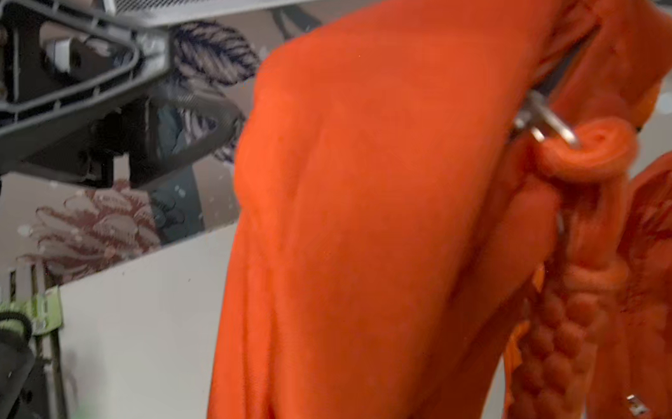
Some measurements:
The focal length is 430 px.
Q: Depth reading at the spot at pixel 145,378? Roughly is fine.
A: 47 cm.
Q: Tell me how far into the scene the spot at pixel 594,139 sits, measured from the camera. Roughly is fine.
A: 8 cm.
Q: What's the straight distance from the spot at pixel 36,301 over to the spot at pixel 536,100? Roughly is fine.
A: 67 cm.
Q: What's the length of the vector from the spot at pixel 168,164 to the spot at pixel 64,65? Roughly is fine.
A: 7 cm.
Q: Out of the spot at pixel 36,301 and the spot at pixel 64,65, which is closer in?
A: The spot at pixel 64,65.
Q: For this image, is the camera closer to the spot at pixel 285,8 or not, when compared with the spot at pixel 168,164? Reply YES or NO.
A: NO.
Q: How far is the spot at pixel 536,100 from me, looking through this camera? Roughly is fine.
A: 8 cm.
